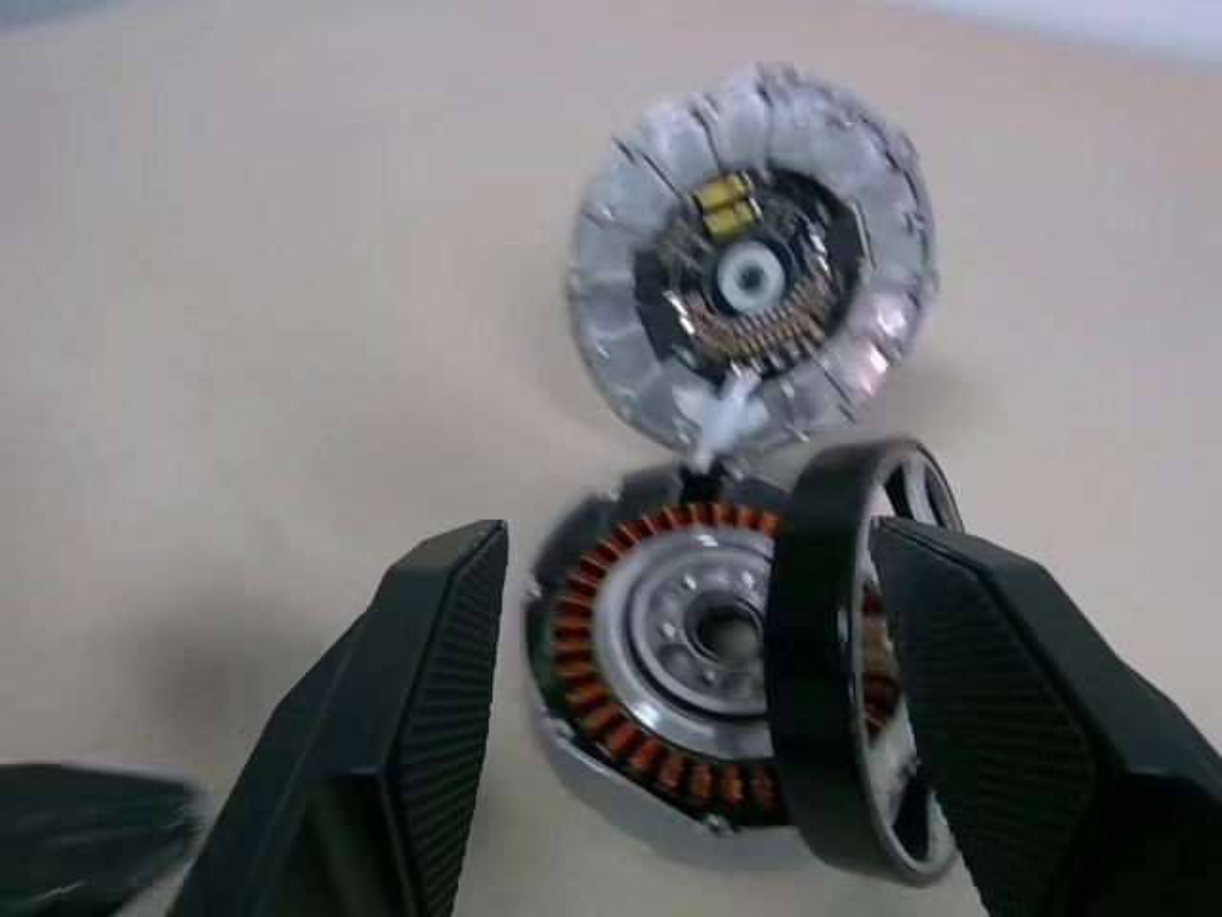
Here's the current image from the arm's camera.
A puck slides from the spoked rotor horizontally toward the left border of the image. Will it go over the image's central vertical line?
yes
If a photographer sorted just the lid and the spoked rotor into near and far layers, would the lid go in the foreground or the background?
the background
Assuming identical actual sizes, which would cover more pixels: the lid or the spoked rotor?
the spoked rotor
